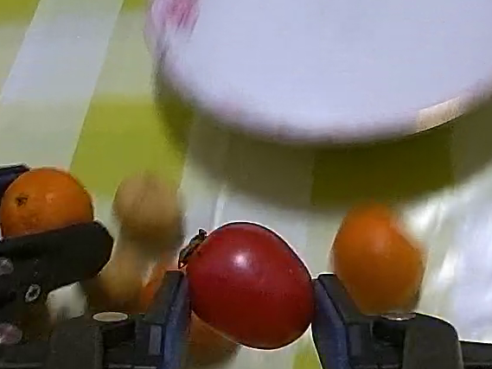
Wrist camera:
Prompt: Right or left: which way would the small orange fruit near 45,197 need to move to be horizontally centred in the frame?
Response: Right.

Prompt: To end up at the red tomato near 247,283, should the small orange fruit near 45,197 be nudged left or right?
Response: Right.

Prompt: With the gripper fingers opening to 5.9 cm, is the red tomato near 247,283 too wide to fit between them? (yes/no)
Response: No.

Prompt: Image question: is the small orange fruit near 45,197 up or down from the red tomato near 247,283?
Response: Up.

